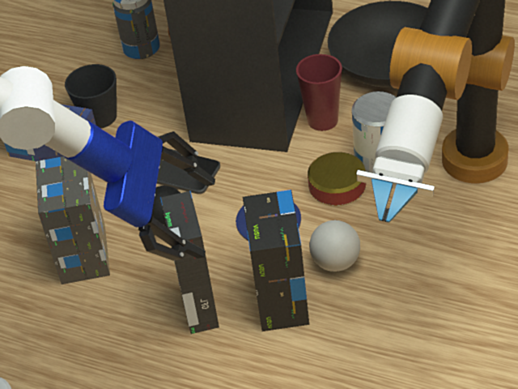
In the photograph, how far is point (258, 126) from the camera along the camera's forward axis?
185.9 centimetres

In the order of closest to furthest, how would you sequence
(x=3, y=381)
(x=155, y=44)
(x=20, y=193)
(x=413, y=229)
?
(x=3, y=381), (x=413, y=229), (x=20, y=193), (x=155, y=44)

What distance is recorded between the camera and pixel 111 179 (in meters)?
1.294

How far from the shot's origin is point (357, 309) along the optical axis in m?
1.659

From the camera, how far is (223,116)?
186.1cm

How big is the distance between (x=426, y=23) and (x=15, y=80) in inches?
20.58

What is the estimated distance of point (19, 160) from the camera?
6.328 ft

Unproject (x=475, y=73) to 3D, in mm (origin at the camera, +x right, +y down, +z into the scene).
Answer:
(293, -164, 1662)

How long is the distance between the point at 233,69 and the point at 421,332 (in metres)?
0.471

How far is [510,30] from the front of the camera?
6.680 feet

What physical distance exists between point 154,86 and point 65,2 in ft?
1.001

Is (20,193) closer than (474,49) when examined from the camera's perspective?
No

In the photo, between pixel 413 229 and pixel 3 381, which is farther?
pixel 413 229

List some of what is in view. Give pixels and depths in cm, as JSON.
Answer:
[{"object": "ball", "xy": [334, 245], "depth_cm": 166.0}, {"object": "box", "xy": [190, 266], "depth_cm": 156.1}]

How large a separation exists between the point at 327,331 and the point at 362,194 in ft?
0.838

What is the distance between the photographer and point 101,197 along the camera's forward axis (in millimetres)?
1854

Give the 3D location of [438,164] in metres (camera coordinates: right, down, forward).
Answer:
(0.268, -0.045, 1.836)

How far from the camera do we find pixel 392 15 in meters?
2.044
